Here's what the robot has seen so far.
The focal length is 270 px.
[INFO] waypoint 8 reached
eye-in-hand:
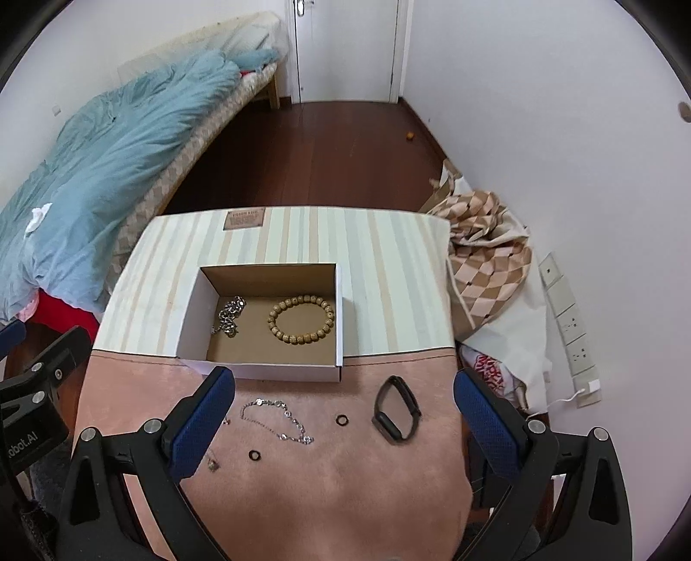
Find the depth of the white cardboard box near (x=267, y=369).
Approx. 247 mm

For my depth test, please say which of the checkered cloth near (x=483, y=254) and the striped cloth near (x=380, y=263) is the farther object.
The checkered cloth

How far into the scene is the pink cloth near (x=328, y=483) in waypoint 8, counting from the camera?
Approx. 237 mm

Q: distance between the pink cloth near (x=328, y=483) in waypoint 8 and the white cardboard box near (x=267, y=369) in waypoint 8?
Approx. 146 mm

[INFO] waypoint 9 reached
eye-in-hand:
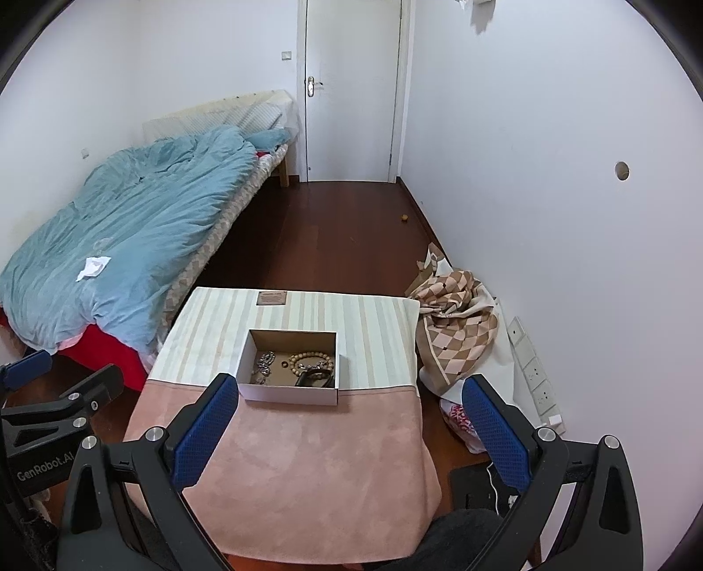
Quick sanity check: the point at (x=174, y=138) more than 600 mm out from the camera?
Yes

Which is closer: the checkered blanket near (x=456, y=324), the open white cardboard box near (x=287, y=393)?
The open white cardboard box

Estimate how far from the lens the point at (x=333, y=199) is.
Approx. 2155 mm

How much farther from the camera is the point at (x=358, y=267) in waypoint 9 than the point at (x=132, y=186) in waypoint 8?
1079 mm

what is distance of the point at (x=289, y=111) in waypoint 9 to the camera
Approx. 1835 mm

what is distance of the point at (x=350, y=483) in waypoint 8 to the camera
Approx. 238 mm

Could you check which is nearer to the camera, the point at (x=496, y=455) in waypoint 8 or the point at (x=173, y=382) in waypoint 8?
The point at (x=496, y=455) in waypoint 8

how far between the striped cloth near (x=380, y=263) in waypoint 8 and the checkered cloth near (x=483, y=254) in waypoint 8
Approx. 493 mm

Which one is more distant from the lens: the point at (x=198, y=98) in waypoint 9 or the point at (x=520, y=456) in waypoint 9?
The point at (x=198, y=98) in waypoint 9

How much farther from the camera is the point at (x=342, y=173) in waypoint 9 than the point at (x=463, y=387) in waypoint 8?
2325 mm

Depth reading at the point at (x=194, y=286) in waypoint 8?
Approx. 283 mm

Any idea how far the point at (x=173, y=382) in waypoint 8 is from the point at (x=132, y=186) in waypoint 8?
Approx. 459 mm

